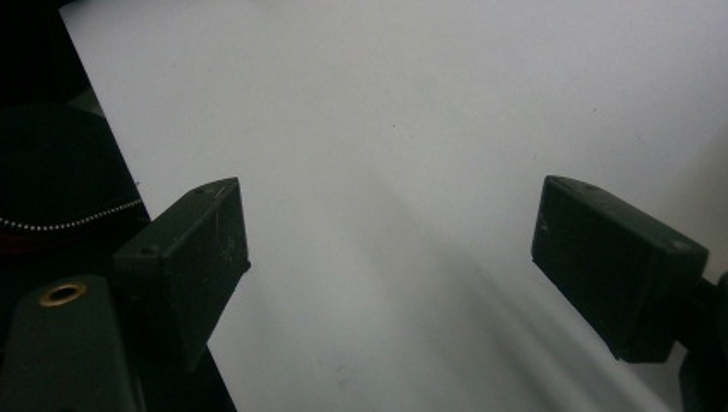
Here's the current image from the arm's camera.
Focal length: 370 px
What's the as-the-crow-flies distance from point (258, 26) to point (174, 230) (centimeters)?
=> About 20.7 centimeters.
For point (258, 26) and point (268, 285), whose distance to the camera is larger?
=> Farther: point (258, 26)
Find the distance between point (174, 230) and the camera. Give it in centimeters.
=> 7.4 centimeters.
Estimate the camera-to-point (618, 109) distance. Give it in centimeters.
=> Approximately 15.4 centimeters.
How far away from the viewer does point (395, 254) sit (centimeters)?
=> Estimated at 14.8 centimeters.
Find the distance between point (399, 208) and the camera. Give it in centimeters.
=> Estimated at 15.7 centimeters.
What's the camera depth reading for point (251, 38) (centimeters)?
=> It's roughly 23.5 centimeters from the lens.
